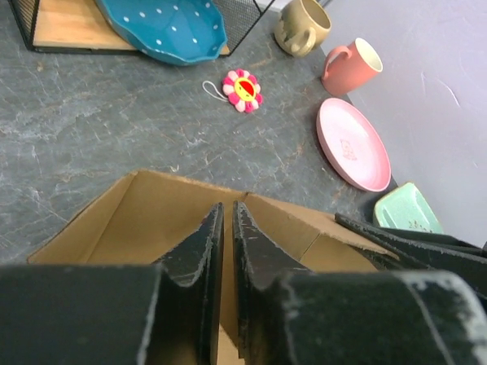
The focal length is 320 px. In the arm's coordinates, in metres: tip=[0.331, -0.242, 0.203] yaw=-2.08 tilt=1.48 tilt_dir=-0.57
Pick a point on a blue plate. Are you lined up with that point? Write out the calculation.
Blue plate: at (162, 12)
Going straight down, the gripper lands at: (113, 291)
Error right in the image ~ -0.016 m (as if seen from straight overhead; perspective puts the point's pixel right of the landing spot)
Error up in the image ~ 0.363 m
Image right, in the arm's axes = (cos(yaw), sin(yaw)) = (cos(-2.08), sin(-2.08)) = (-0.487, -0.873)
Image up, in the arm's axes = (-sin(yaw), cos(yaw)) = (0.873, -0.487)
Move = error right * image right + error up * image up = -0.016 * (-0.487, -0.873) + 0.363 * (0.873, -0.487) = (0.325, -0.163) m
Goal = tip + move = (0.331, -0.242) + (0.325, -0.163) = (0.656, -0.405) m
Length of the move = sqrt(0.325**2 + (-0.163)**2) = 0.364 m
Lined up (within 0.02 m)? 0.364 >= 0.02, so no
